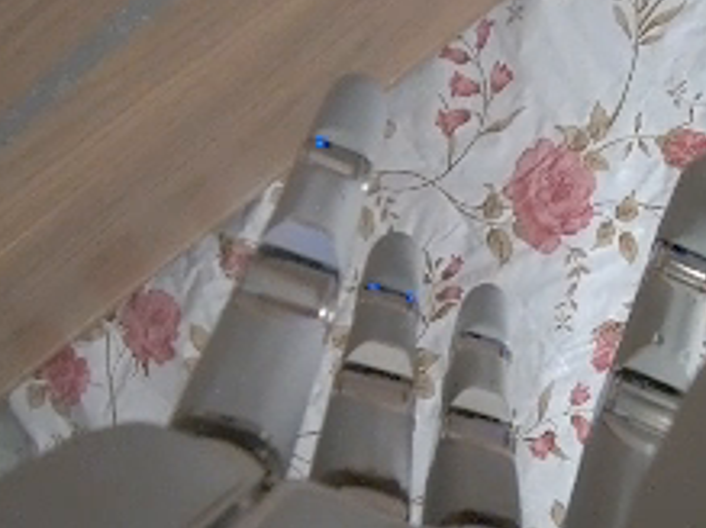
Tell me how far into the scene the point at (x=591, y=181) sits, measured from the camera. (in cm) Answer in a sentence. It's roughly 59.0 cm from the lens.
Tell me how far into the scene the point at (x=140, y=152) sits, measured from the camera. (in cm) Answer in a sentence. It's roughly 52.2 cm from the lens.
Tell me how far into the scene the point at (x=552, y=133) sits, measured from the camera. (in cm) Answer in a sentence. It's roughly 60.1 cm from the lens.
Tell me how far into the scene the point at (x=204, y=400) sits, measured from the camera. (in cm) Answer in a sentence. It's roughly 11.1 cm from the lens.
